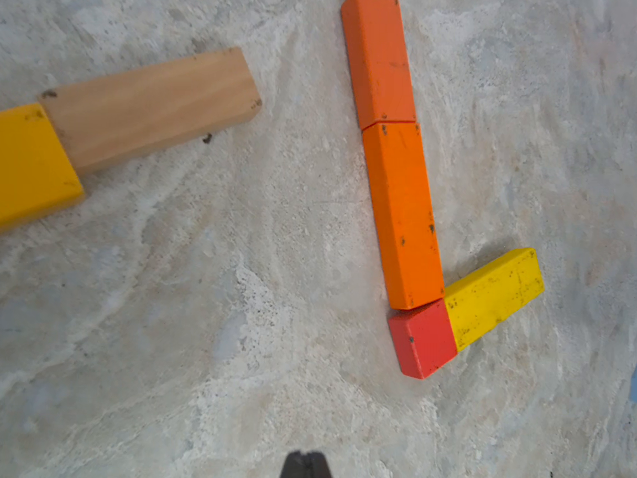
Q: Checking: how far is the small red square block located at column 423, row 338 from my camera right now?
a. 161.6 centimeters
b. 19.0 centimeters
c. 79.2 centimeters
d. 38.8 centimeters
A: b.
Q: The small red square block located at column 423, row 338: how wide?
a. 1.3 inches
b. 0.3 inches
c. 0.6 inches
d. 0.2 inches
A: a.
